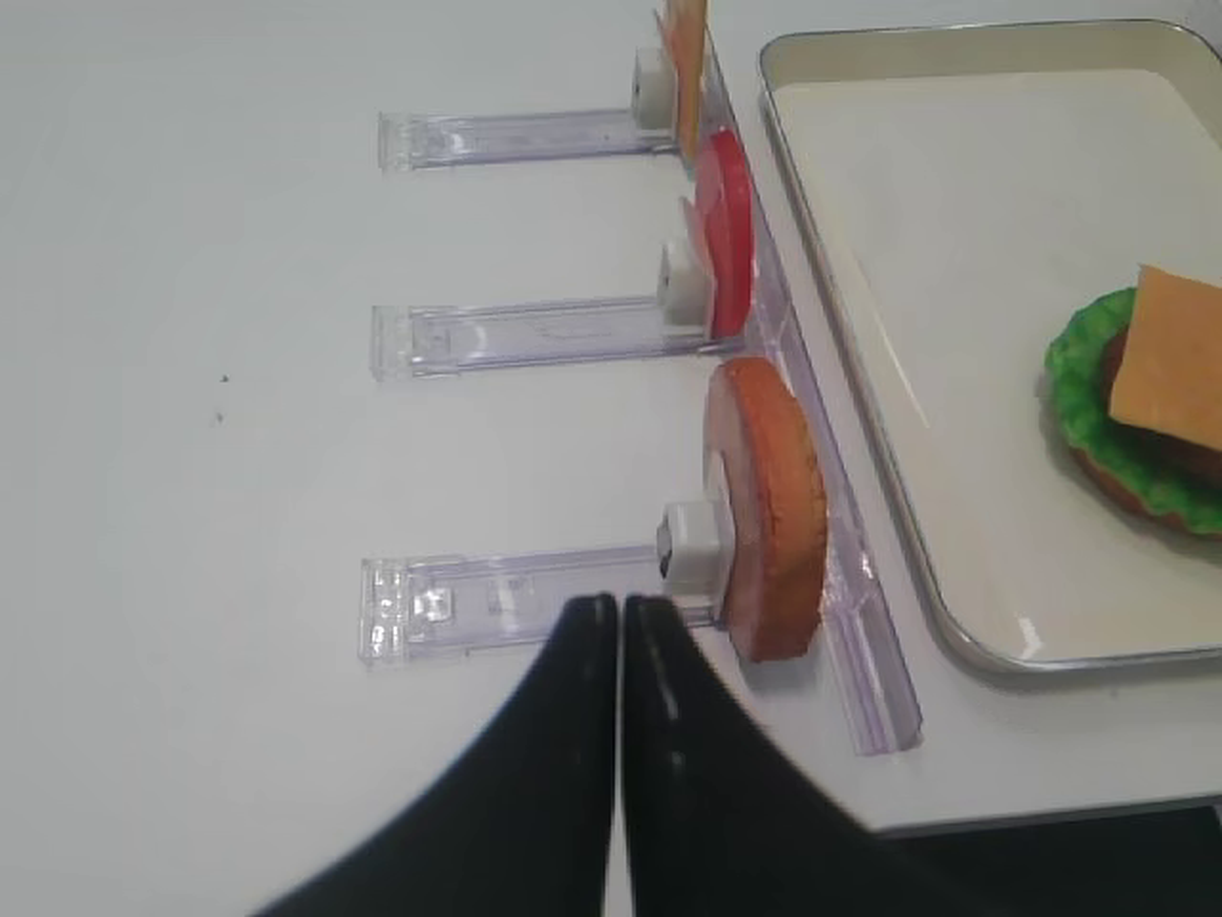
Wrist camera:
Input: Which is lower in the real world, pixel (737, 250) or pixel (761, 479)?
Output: pixel (737, 250)
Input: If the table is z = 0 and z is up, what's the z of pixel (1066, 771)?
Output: about 0.0 cm
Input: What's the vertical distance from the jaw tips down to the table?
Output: about 19.9 cm
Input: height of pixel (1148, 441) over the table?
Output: about 2.7 cm
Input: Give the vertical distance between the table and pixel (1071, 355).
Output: about 2.0 cm
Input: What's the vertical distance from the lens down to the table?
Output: about 31.4 cm
